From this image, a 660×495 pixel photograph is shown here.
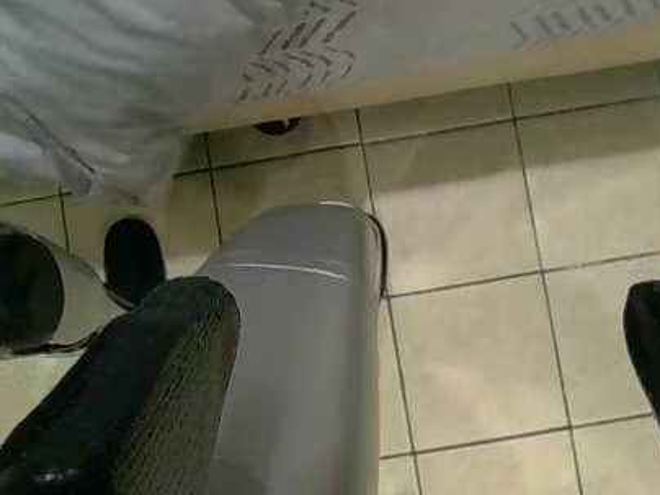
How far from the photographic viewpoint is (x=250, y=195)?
74.3 centimetres

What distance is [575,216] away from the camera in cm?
71.8

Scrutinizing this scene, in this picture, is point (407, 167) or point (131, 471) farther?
point (407, 167)

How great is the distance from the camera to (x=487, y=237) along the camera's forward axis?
2.373ft

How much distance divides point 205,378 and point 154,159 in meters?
0.396

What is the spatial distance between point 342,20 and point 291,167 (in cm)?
29.7

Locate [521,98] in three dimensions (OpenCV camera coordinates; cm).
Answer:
(21.4, -16.6, 72.5)

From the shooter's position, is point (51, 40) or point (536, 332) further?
point (536, 332)

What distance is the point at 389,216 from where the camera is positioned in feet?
2.404

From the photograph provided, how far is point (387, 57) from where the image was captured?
0.521 m

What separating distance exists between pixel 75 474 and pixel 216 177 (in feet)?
2.301

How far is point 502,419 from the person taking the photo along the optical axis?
2.339 feet

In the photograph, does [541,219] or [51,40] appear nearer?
[51,40]

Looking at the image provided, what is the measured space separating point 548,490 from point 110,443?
0.734 metres

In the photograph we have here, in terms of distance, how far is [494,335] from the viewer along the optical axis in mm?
718

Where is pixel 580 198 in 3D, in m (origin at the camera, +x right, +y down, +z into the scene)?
(0.280, -0.055, 0.719)

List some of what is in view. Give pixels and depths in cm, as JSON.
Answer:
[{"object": "tiled floor", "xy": [605, 293], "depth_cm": 71.1}]

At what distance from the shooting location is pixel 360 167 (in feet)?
2.412
